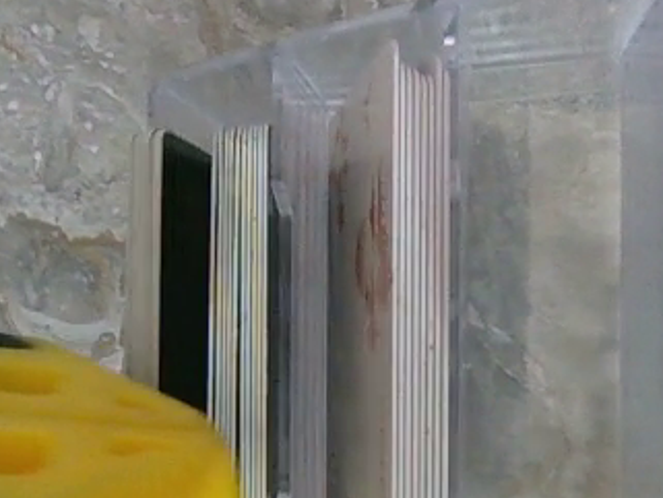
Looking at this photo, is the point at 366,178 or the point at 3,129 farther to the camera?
the point at 3,129

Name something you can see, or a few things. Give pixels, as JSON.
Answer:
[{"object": "clear plastic box", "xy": [583, 234]}]

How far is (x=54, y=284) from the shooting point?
23.3 cm

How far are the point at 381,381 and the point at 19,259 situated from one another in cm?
16.0

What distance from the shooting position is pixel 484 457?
16.4 centimetres

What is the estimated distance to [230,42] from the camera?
20.6cm

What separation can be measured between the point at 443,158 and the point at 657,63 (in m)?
0.064

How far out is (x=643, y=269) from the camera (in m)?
0.150

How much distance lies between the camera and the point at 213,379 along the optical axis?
0.132 metres

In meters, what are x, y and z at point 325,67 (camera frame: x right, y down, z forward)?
(-0.001, -0.041, 0.189)

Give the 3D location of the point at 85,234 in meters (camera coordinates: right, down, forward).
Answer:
(-0.067, -0.004, 0.228)

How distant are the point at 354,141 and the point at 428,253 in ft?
0.078

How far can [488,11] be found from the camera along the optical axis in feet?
0.562

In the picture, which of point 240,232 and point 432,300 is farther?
point 240,232

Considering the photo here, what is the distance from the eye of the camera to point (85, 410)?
10.5 cm

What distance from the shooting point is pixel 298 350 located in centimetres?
13.1

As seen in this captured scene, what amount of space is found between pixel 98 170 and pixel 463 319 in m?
0.114

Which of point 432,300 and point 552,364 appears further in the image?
point 552,364
